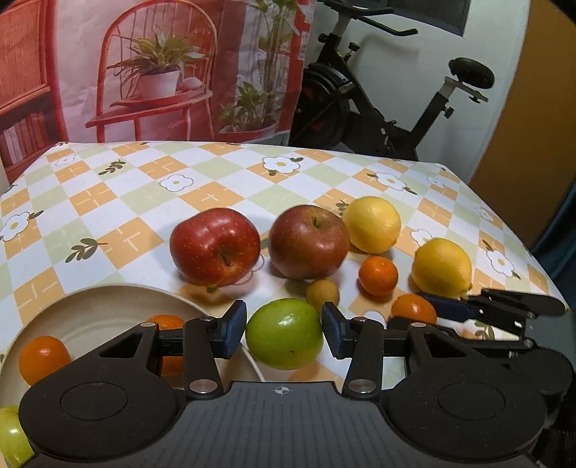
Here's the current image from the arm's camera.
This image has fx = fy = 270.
If you read the photo like a line of Hebrew text, does the cream plate located at (89, 317) come after or before the middle?
After
Reading the picture downward from its upper edge, which comes last, the green apple located at (284, 330) or the red apple located at (215, 247)?
The green apple
